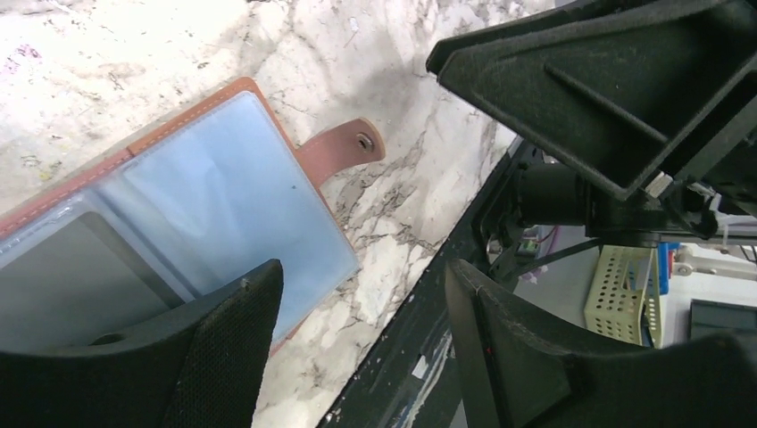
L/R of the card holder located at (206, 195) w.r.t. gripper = left
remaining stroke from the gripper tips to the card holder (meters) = 0.017
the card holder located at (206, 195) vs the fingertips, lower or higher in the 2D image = higher
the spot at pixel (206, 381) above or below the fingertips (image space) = below
